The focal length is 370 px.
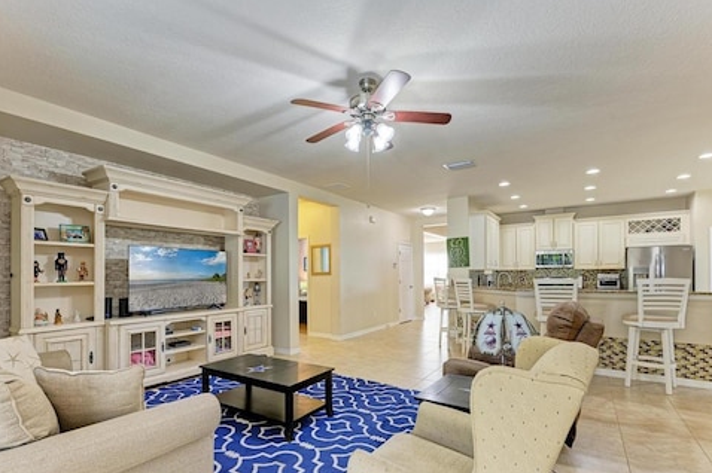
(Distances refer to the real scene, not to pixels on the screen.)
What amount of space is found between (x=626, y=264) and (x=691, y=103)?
4.46 meters

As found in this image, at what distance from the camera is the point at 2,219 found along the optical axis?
3.18 metres

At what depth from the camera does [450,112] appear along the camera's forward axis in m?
3.30

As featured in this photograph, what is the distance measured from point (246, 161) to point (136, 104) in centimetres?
157

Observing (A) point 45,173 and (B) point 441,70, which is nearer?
(B) point 441,70

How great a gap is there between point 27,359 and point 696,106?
17.6ft

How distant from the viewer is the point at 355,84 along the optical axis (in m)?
2.75

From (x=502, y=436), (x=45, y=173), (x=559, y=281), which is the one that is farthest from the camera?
(x=559, y=281)

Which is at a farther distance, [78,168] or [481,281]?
[481,281]

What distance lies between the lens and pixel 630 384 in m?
3.87

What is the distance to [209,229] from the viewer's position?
4513 mm

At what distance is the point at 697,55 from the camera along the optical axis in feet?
8.33

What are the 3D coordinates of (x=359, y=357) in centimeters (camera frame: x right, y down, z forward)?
(4, 175, 506)

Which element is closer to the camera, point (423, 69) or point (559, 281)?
point (423, 69)

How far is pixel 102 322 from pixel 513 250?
7.50 m

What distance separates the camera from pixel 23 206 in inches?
119

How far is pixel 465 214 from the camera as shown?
6.58 m

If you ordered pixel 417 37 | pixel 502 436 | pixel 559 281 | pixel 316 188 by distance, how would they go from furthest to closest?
pixel 316 188 > pixel 559 281 > pixel 417 37 > pixel 502 436

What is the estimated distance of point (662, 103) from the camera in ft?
10.5

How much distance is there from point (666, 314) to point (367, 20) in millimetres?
4165

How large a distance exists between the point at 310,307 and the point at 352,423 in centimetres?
438

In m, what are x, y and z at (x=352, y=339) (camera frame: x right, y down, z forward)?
(-0.08, 1.91, 6.49)

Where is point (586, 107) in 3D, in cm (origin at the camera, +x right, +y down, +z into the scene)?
(193, -106, 326)
